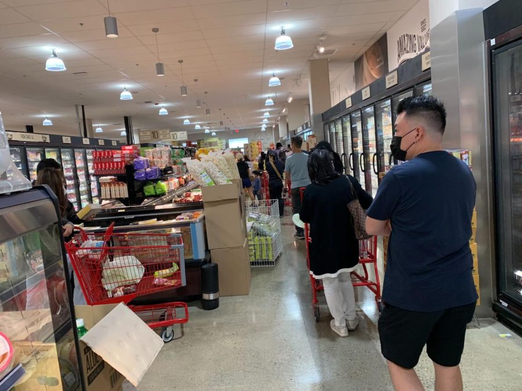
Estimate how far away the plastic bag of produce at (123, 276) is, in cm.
261.9
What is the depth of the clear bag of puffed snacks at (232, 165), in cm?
459.8
